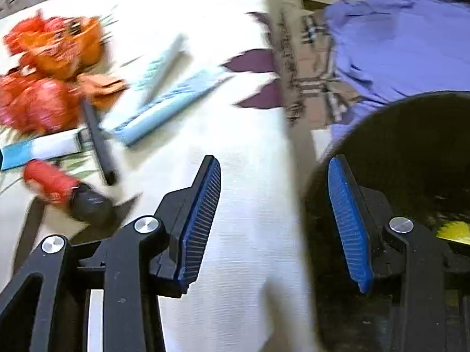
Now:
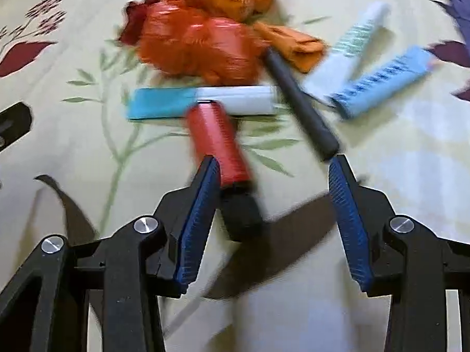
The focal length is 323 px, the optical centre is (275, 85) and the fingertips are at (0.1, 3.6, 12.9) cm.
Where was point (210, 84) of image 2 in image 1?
[43, 134]
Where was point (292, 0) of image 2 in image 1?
[117, 47]
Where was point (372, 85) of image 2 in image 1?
[146, 112]
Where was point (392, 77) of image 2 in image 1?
[168, 101]
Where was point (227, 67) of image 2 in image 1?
[48, 120]
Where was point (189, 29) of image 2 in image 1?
[23, 93]
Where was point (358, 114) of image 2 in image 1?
[133, 142]
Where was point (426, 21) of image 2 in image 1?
[234, 35]
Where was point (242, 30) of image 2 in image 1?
[58, 87]
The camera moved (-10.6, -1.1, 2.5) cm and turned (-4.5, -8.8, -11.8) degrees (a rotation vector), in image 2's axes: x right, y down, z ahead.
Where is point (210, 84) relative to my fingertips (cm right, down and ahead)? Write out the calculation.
Same point in image 1: (43, 134)
Lens distortion: too large to triangulate
Estimated depth: about 19.4 cm
Right of the camera = (x - centre x) * depth / focal length = (210 - 275) * 19.4 / 323 = -3.9 cm
Down from the camera = (y - centre y) * depth / focal length = (84 - 85) * 19.4 / 323 = -0.1 cm
Offset = (right, down, depth) - fingertips = (-3.9, -0.1, 19.4) - (0.1, 3.6, 12.9) = (-4.0, -3.7, 6.5) cm
Is that point where the fingertips would close? no
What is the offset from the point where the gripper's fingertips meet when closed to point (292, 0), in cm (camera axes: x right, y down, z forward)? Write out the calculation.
Same point in image 1: (117, 47)
Lens distortion: too large to triangulate
Estimated depth: about 26.8 cm
Right of the camera: about 1.5 cm
Down from the camera: about -7.2 cm
Offset = (right, down, depth) - fingertips = (1.5, -7.2, 26.8) - (0.1, 3.6, 12.9) = (1.4, -10.8, 13.9) cm
Is that point where the fingertips would close? no
